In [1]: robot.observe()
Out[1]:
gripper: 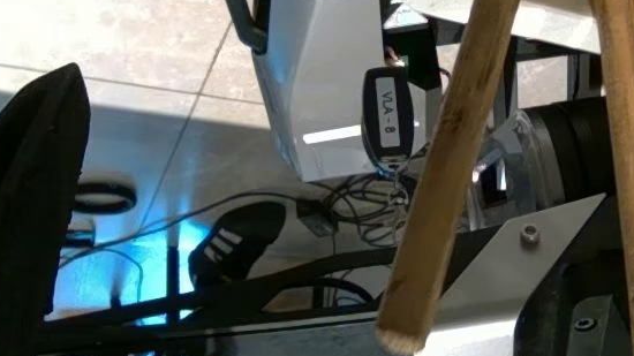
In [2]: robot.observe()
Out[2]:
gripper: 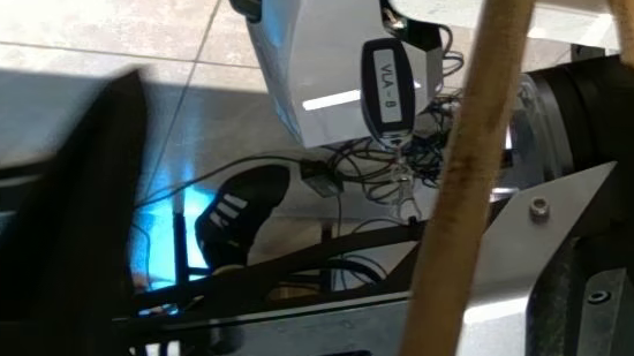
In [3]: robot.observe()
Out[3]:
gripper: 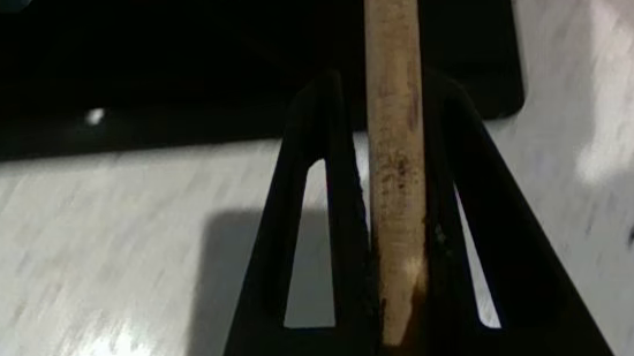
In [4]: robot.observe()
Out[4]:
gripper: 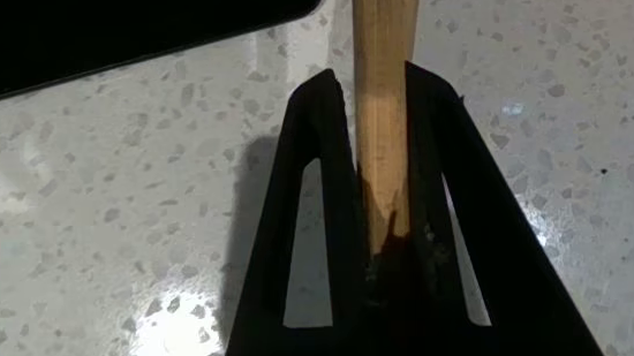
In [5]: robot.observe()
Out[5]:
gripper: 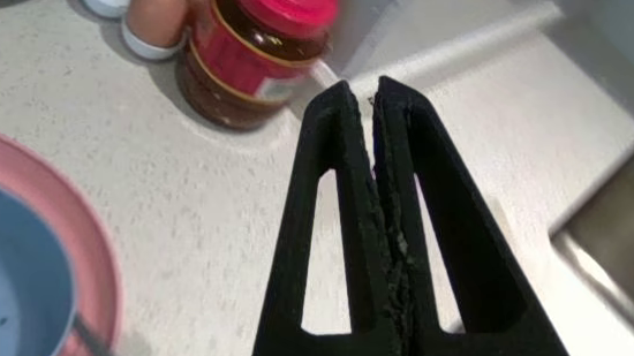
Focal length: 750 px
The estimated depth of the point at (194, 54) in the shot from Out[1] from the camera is 104.5 centimetres.
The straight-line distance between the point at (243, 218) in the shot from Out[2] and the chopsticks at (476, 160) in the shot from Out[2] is 147.1 centimetres.
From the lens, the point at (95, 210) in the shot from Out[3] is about 17.1 centimetres away.
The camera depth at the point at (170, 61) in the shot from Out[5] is 55.6 centimetres.
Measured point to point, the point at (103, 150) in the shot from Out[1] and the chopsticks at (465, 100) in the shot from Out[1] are 120.2 centimetres apart.
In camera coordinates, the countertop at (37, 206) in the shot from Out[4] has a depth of 18.3 centimetres.
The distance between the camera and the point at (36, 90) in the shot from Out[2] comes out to 111.4 centimetres.
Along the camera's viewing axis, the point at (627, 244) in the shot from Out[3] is 17.9 centimetres out.
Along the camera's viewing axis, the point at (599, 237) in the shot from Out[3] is 17.9 centimetres out.
